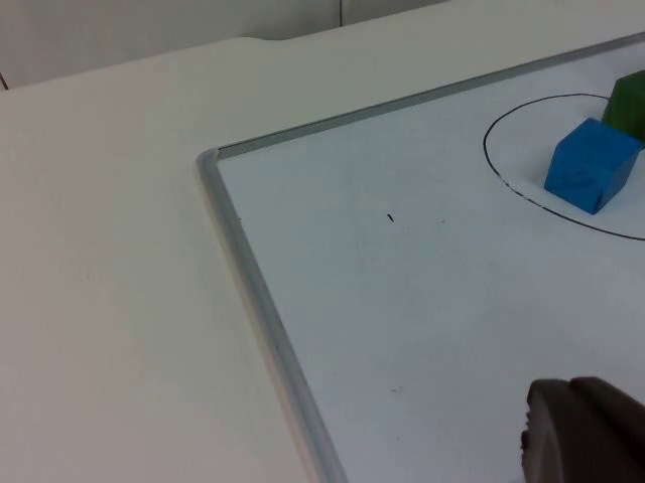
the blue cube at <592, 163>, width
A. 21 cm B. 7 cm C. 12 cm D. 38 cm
B. 7 cm
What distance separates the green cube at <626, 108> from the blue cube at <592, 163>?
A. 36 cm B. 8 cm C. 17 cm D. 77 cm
B. 8 cm
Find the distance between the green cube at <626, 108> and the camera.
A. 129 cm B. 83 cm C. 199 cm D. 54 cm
D. 54 cm
